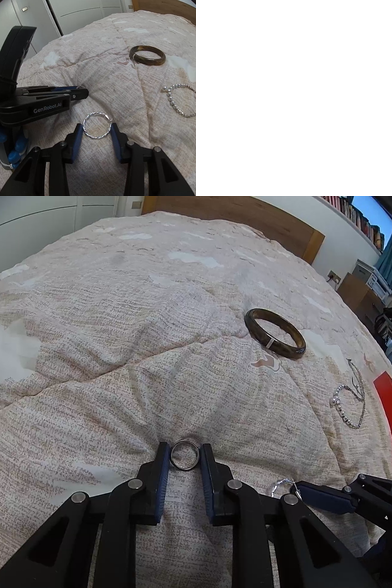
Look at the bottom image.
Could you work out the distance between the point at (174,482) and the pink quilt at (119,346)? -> ~0.085 m
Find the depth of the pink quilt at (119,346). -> ~0.106 m
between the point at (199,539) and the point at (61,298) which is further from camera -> the point at (61,298)
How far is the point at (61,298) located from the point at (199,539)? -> ~0.203 m
